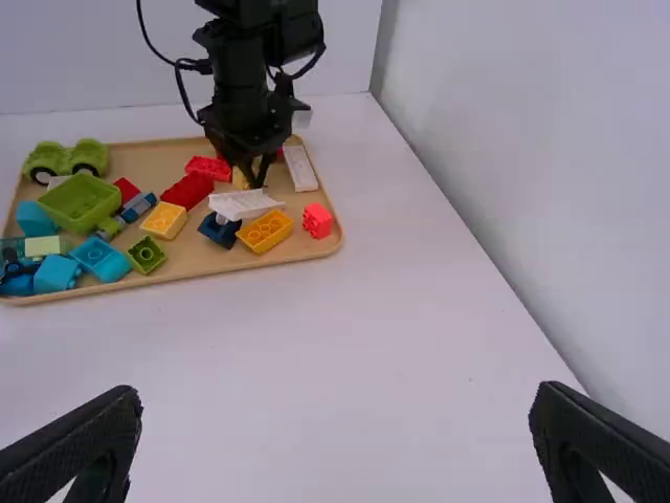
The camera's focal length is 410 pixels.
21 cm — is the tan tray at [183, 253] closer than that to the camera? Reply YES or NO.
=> NO
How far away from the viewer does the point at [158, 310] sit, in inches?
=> 16.7 in
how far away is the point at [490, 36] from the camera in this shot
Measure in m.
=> 0.501 m
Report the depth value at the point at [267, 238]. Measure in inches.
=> 18.6 in
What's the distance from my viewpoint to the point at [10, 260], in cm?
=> 41.0 cm
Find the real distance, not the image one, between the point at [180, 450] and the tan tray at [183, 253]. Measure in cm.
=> 21.9 cm
